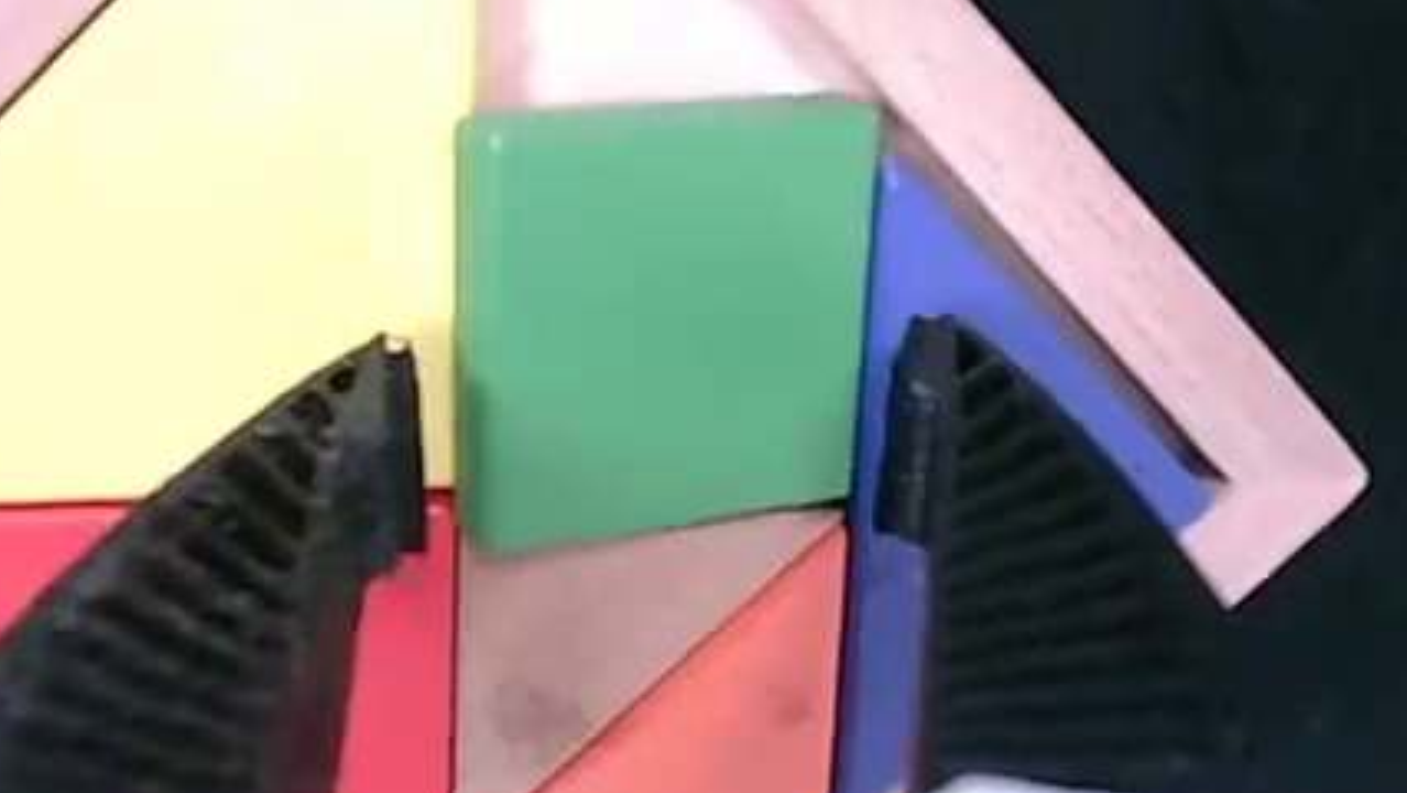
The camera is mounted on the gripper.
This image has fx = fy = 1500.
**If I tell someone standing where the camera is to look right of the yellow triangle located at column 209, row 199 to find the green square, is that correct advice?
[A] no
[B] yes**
B

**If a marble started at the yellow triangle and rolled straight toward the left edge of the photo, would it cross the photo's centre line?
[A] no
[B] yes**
A

